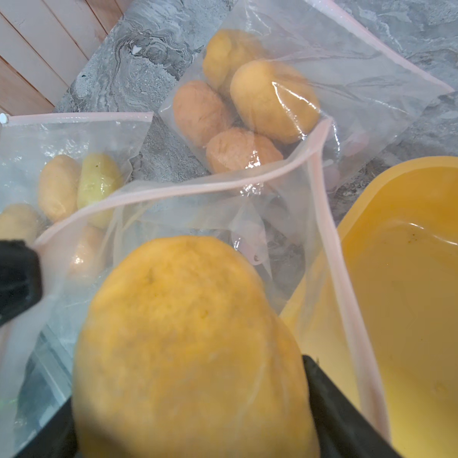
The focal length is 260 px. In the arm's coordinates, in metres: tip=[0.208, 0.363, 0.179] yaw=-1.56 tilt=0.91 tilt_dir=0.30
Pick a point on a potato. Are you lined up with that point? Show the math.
Potato: at (185, 337)
Spot straight below the gripper: (209, 372)
Gap right in the image: about 0.006 m, after correcting for the viewing angle (in raw pixels, the point is left of the landing spot)
Gap up in the image: about 0.010 m
Image right, in the arm's axes = (cos(yaw), sin(yaw)) = (cos(-1.56), sin(-1.56)) = (0.011, -1.000)
Image up, in the arm's axes = (-sin(yaw), cos(yaw)) = (1.000, 0.011)
Move = gap right * image right + gap up * image up = 0.006 * (0.011, -1.000) + 0.010 * (1.000, 0.011) = (0.010, -0.006) m
Goal = tip + move = (0.208, 0.363) + (0.010, -0.006) = (0.218, 0.357) m
Length of the move = sqrt(0.010^2 + (-0.006)^2) = 0.012 m
Lined up (within 0.02 m)? 0.012 < 0.02, so yes
